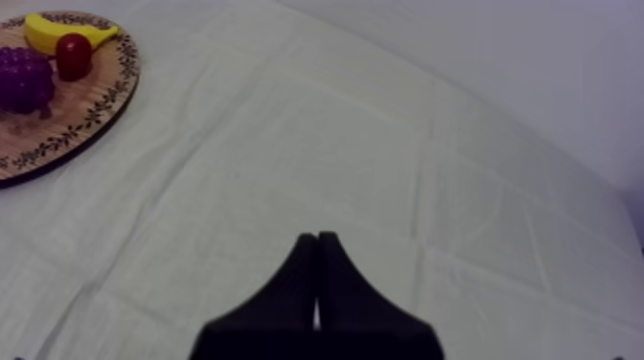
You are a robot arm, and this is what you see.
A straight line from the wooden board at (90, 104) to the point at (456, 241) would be forty-two centimetres long.
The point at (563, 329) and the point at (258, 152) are thirty-seven centimetres apart.
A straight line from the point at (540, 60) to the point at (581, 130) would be sixteen centimetres long.
